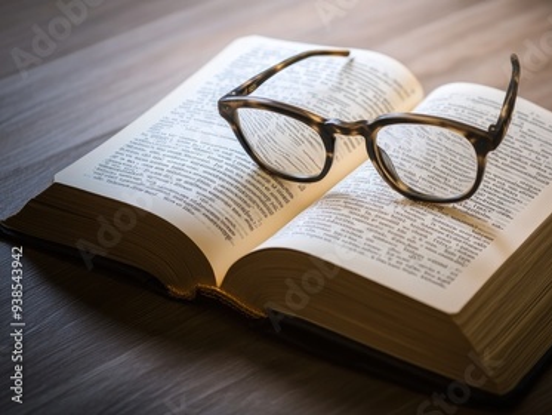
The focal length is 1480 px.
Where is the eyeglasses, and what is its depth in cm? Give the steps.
Pixel: (385, 137)
Edge pixels: (222, 116), (495, 148)
Size in pixels = sqrt((495 - 222)**2 + (148 - 116)**2) = 275 px
Actual size ~ 13.8 cm
Distance from the camera = focal length * actual size / size in pixels = 1480 * 13.8 / 275 = 74.3 cm
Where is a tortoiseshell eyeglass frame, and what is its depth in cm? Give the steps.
Pixel: (366, 126)
Edge pixels: (221, 108), (499, 141)
Size in pixels = sqrt((499 - 221)**2 + (141 - 108)**2) = 280 px
Actual size ~ 13.8 cm
Distance from the camera = focal length * actual size / size in pixels = 1480 * 13.8 / 280 = 72.9 cm
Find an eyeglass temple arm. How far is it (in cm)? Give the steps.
Pixel: (280, 67)
Edge pixels: (227, 95), (345, 49)
Size in pixels = sqrt((345 - 227)**2 + (95 - 49)**2) = 127 px
Actual size ~ 6.7 cm
Distance from the camera = focal length * actual size / size in pixels = 1480 * 6.7 / 127 = 78.1 cm
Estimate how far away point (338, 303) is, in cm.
66.6
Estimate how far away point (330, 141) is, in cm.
74.2
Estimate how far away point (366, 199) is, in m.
0.711
